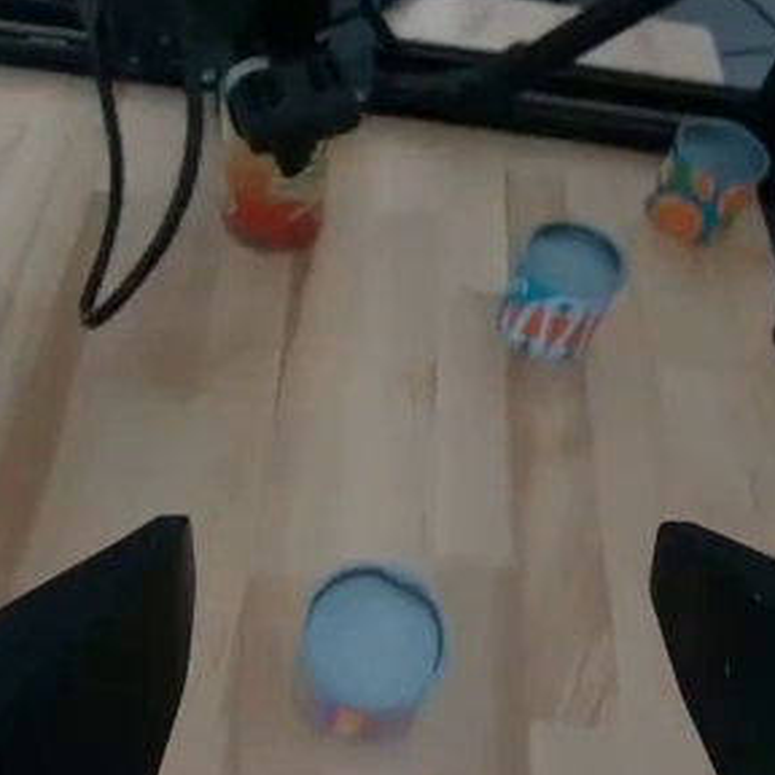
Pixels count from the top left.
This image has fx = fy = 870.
- Teleop here, how wide is the bluish-topped can near (378, 649) so I can set the jaws (centimetres)?
- approximately 6.3 cm
- How far off is the bluish-topped can near (378, 649) from whoever took this picture (centimetres)?
- approximately 37.3 cm
